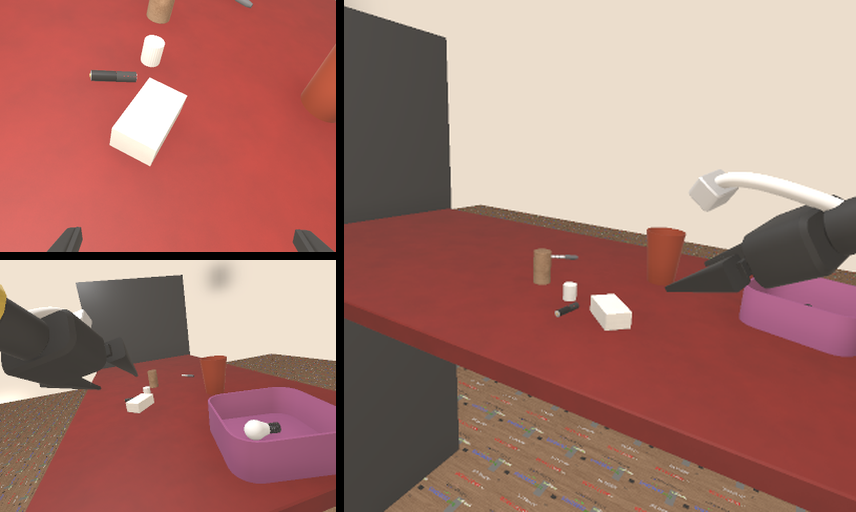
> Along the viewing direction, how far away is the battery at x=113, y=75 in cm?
Roughly 26.6cm
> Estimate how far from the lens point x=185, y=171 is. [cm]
Roughly 23.4cm
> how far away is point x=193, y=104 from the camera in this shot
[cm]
Roughly 28.2cm
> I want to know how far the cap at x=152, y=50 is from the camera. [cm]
Roughly 28.3cm
